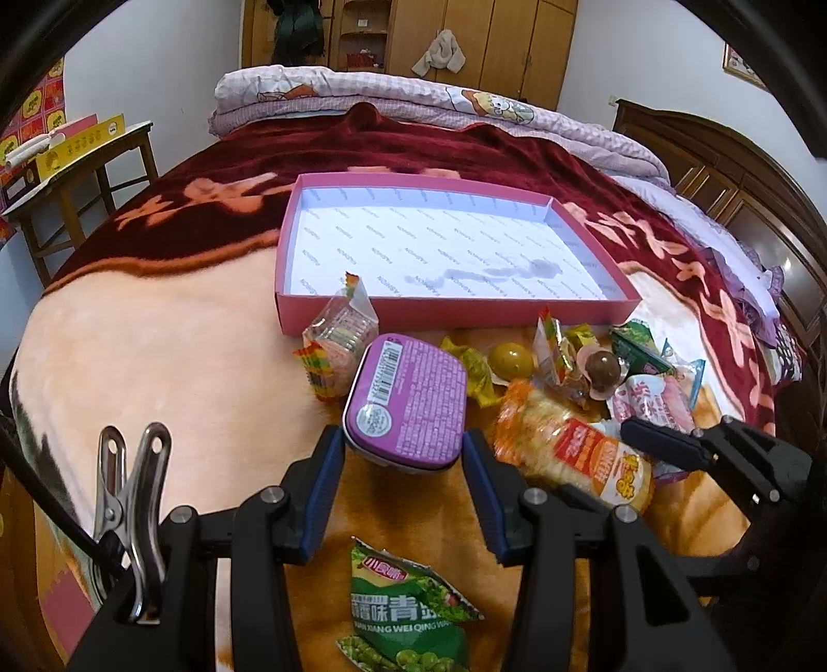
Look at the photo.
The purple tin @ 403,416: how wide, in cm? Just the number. 4.5
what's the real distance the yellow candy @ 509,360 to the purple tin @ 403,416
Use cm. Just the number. 8.5
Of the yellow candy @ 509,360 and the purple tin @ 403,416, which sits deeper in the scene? yellow candy
